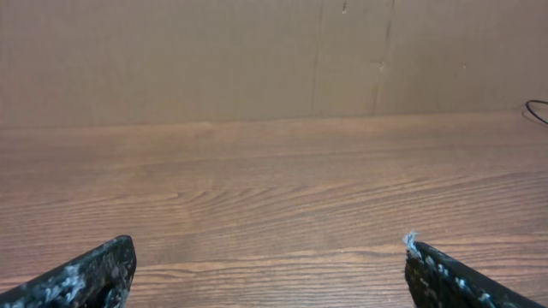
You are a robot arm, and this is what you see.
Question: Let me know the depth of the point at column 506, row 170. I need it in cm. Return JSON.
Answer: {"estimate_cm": 44.5}

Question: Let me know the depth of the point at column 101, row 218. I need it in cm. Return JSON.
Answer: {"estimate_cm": 34.6}

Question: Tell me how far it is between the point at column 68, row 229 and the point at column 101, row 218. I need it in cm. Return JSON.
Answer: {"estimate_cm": 3.6}

